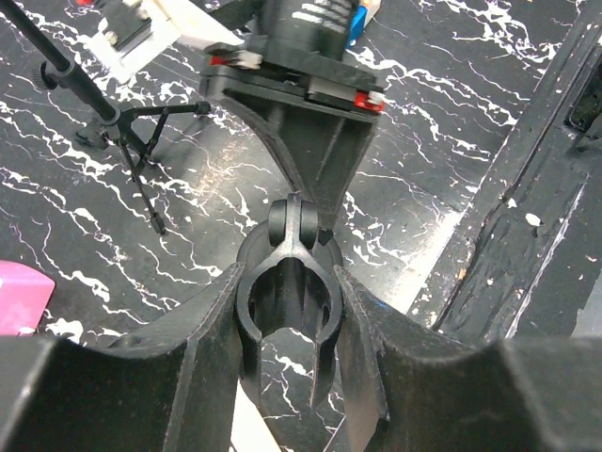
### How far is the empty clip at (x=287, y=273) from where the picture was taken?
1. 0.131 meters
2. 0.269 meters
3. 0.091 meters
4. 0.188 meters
1

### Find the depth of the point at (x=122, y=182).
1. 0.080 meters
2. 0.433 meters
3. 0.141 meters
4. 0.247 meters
2

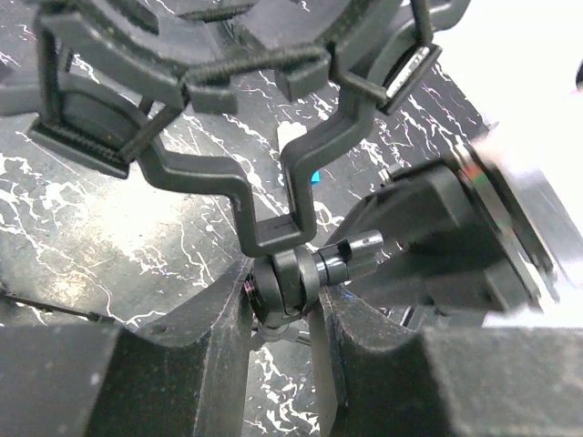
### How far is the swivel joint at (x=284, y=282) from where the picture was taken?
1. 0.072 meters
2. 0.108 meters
2

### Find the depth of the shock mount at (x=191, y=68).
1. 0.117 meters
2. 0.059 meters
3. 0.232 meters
2

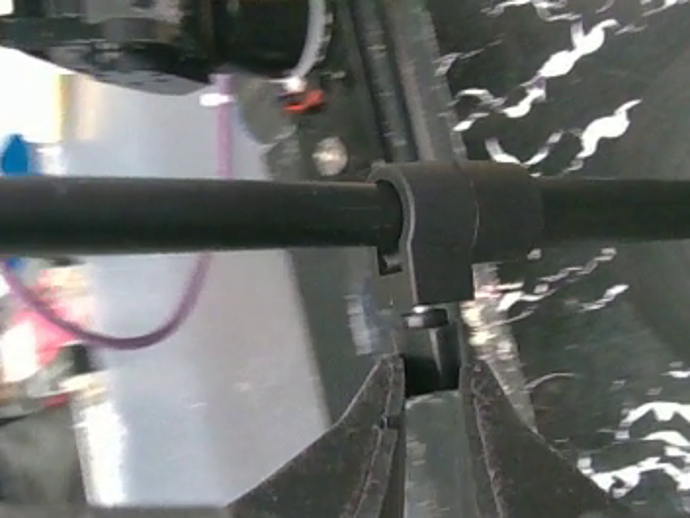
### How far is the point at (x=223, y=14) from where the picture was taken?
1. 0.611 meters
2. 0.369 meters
2

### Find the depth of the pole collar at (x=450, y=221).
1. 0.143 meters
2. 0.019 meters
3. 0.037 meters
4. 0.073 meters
1

